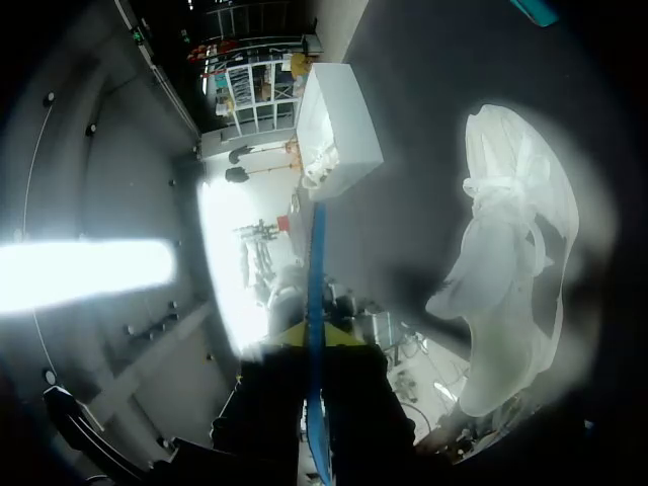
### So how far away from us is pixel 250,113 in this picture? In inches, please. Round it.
approximately 156 in

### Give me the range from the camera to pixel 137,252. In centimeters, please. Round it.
approximately 227 cm

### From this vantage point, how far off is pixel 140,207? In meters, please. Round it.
approximately 2.36 m

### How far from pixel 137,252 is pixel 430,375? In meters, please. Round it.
approximately 3.84 m

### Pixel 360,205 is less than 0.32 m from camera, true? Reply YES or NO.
NO

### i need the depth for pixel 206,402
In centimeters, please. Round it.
approximately 297 cm

